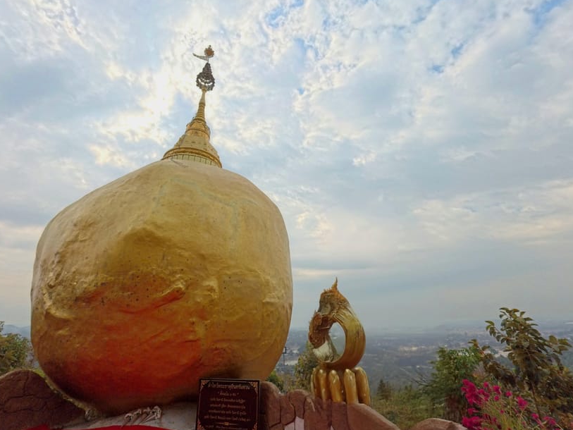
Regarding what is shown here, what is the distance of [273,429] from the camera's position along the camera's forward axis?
3.26 metres

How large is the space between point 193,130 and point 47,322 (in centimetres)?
459

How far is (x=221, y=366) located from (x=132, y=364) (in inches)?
34.8

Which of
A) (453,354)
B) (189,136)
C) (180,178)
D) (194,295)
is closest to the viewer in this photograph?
(194,295)

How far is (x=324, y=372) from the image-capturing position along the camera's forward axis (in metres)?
3.07

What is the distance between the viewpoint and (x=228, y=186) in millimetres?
3941

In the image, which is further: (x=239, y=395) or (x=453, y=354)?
(x=453, y=354)

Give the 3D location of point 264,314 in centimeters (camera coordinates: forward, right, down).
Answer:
(333, -24, 109)

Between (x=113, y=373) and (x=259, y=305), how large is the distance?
159 centimetres

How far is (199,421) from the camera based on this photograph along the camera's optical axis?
317cm

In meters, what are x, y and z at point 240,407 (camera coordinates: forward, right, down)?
(3.18, -0.48, 2.02)

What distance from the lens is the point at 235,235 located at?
346cm

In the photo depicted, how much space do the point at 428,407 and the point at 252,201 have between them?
928 centimetres

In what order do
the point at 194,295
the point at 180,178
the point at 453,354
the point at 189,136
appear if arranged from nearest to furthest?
the point at 194,295 → the point at 180,178 → the point at 189,136 → the point at 453,354

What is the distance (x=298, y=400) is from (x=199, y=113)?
20.4ft

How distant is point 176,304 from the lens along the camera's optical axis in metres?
2.99

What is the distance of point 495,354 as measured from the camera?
5.25 meters

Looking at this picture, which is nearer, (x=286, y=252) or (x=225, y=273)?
(x=225, y=273)

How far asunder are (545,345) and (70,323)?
599 centimetres

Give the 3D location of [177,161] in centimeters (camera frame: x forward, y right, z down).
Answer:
(419, -149, -74)

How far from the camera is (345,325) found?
127 inches

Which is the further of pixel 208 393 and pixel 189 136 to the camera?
pixel 189 136

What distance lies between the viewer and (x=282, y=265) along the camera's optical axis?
12.6 ft
